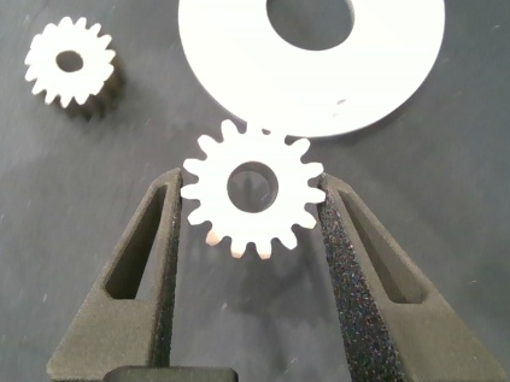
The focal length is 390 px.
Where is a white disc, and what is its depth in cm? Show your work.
Pixel: (309, 93)
Edge pixels: (187, 58), (435, 58)
Size in the image = 435 − 187 = 248 px
Real size ≈ 12.9 cm
Depth = focal length × real size / size in the image = 390 × 12.9 / 248 = 20.3 cm
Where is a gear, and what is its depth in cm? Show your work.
Pixel: (256, 152)
Edge pixels: (234, 257), (266, 134)
Size in the image = √((266 − 234)² + (257 − 134)²) = 127 px
Real size ≈ 3.7 cm
Depth = focal length × real size / size in the image = 390 × 3.7 / 127 = 11.4 cm
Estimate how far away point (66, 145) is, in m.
0.205
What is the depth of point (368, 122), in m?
0.201
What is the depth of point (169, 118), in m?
0.207
